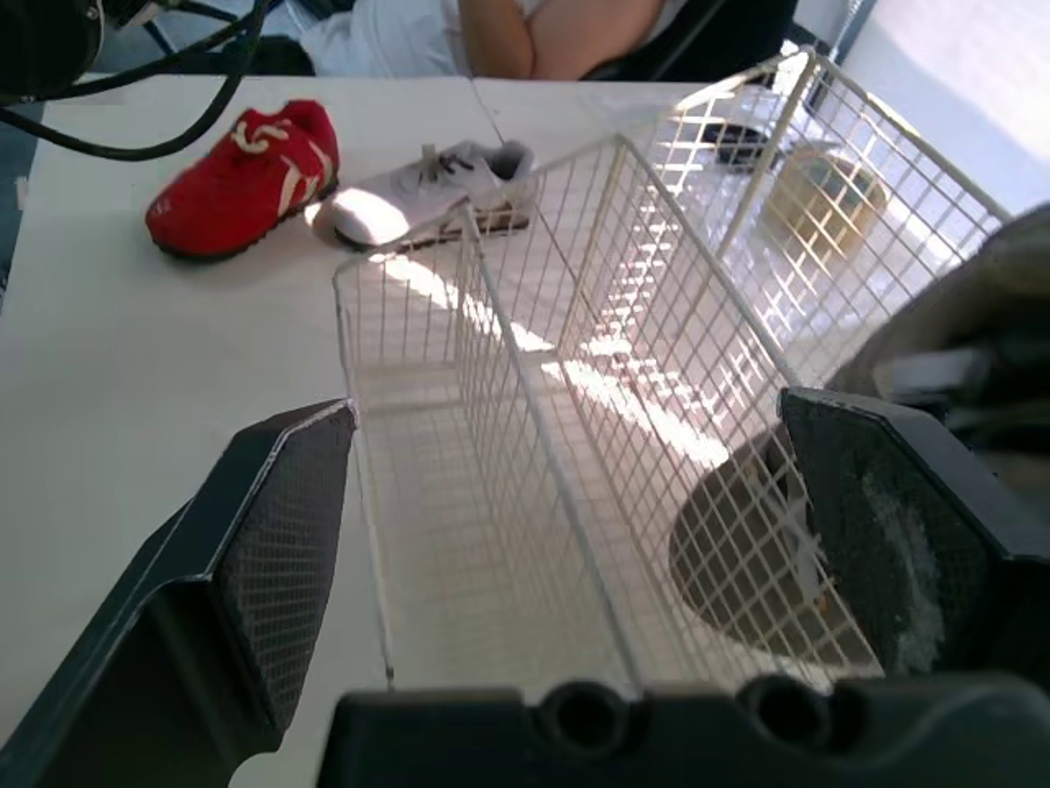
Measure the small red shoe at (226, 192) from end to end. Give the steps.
Actual size ≈ 15.6 cm
Edge pixels: (154, 240), (330, 124)
Size in the image = sqrt((330 - 154)^2 + (240 - 124)^2) = 211 px
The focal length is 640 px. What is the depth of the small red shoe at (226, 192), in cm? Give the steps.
Depth = focal length * actual size / size in the image = 640 * 15.6 / 211 = 47.3 cm
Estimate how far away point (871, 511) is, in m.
0.077
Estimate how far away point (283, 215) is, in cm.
48.6
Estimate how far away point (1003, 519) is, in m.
0.062
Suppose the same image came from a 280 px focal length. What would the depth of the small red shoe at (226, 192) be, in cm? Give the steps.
Depth = focal length * actual size / size in the image = 280 * 15.6 / 211 = 20.7 cm
